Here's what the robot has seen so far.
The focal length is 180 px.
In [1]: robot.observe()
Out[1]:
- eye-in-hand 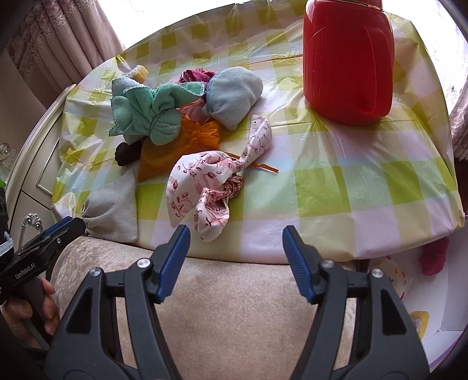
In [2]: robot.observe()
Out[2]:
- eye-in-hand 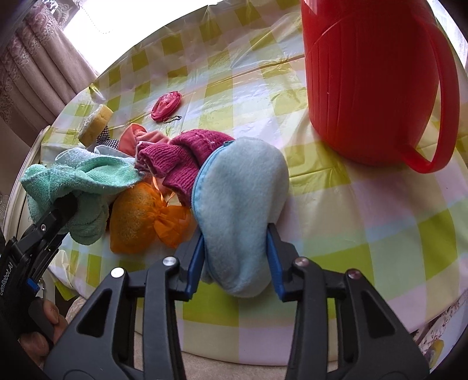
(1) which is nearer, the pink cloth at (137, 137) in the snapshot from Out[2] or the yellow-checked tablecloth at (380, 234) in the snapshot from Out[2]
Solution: Closer: the yellow-checked tablecloth
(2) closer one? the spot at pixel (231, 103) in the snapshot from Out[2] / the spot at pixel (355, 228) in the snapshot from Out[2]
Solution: It looks like the spot at pixel (355, 228) in the snapshot from Out[2] is nearer.
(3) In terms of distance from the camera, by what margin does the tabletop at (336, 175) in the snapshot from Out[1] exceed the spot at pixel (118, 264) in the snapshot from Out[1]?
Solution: It's 3.8 cm farther away.
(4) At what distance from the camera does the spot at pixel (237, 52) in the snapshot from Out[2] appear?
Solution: Somewhere near 32.9 cm.
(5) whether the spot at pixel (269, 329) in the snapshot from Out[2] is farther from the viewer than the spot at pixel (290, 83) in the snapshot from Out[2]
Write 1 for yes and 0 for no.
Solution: 0
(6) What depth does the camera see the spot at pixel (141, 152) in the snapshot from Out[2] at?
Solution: Roughly 13.0 cm from the viewpoint.
